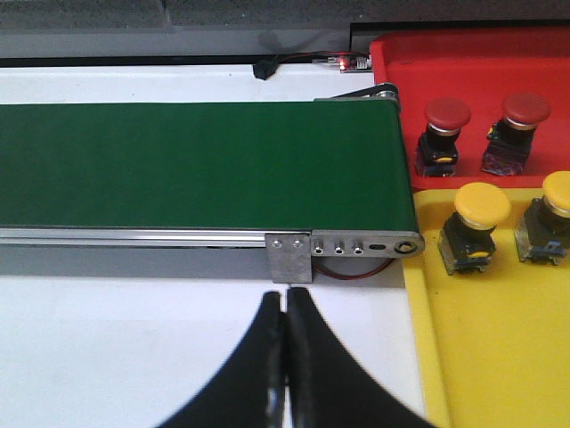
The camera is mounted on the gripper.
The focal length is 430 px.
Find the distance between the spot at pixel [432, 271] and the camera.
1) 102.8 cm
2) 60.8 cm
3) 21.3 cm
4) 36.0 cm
4)
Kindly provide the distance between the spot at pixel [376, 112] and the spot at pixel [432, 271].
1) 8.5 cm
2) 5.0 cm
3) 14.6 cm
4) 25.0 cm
3)
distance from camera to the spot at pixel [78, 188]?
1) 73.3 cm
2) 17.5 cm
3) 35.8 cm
3)
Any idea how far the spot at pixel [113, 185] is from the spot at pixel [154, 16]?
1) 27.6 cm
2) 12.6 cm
1)
